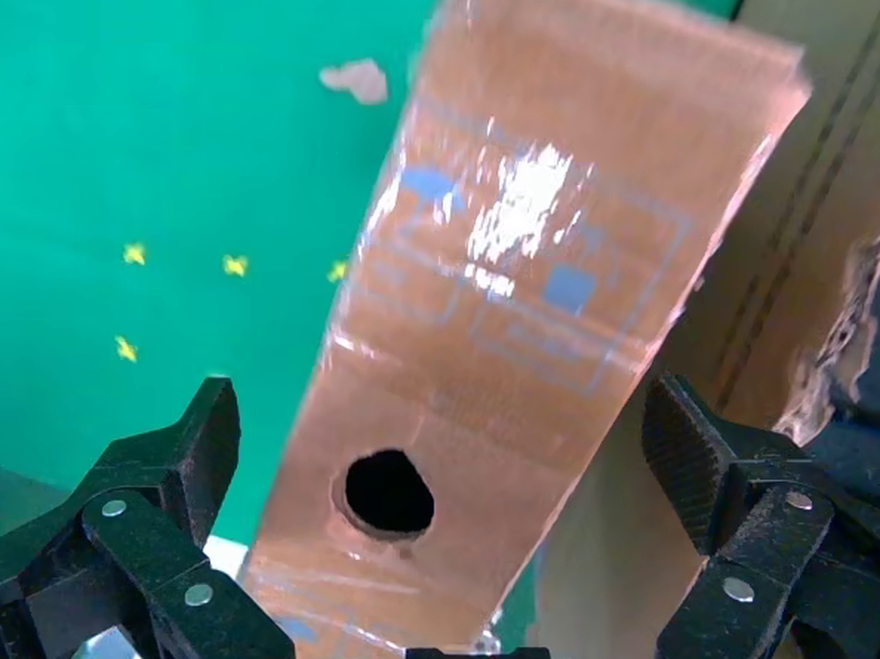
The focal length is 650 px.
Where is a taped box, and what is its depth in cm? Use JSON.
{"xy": [599, 107], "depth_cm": 9.4}
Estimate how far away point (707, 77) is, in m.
0.090
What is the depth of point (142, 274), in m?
0.388
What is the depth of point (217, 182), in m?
0.355
